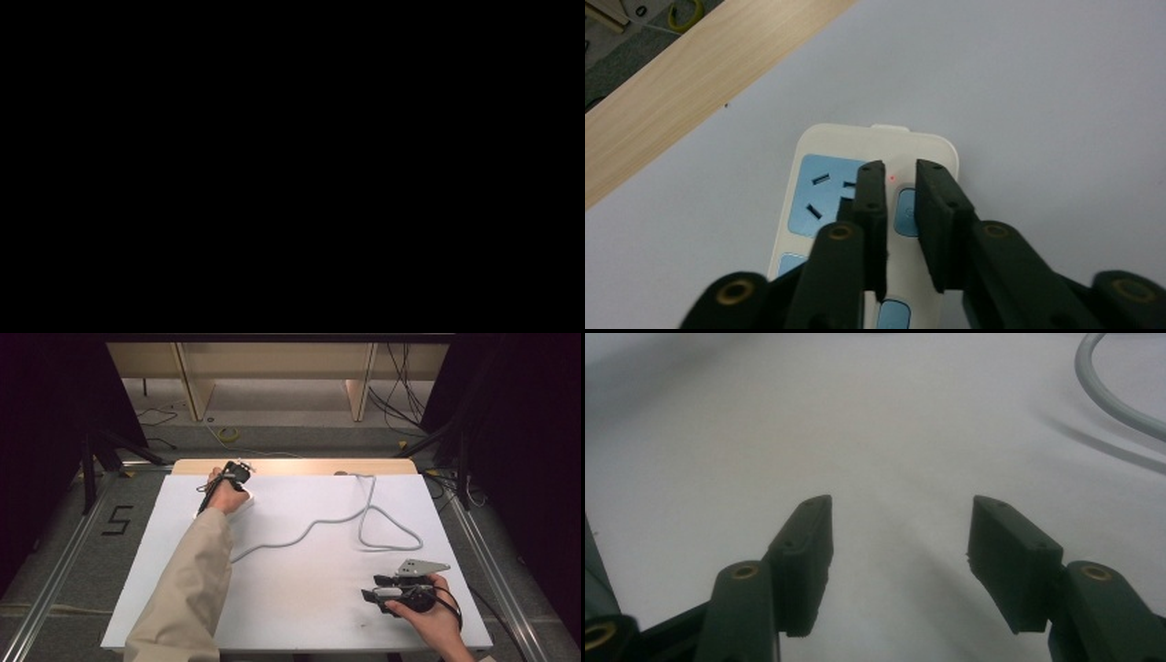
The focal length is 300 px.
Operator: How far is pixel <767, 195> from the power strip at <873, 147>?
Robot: 2.9 inches
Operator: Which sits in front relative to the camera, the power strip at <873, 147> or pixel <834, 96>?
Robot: the power strip at <873, 147>
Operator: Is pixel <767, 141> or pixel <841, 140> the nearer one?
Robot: pixel <841, 140>
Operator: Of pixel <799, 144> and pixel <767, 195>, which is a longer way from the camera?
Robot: pixel <767, 195>
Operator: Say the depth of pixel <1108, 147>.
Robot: 5.2 inches
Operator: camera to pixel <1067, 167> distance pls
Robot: 5.2 inches
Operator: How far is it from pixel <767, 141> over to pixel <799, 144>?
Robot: 1.9 inches
